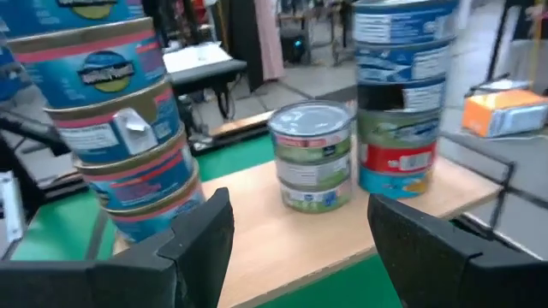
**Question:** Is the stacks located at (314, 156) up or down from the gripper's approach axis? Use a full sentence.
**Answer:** For pointing at the stacks located at (314, 156), the required vertical shift in the gripper frame is down.

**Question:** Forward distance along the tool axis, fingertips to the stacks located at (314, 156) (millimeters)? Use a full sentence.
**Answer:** In the gripper's forward direction, the gap from the tips to the stacks located at (314, 156) measures 147 mm.

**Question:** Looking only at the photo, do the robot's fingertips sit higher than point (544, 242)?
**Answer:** Yes.

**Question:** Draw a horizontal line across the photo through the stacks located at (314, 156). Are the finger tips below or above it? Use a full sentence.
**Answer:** The finger tips appear below the stacks located at (314, 156) in the photo.

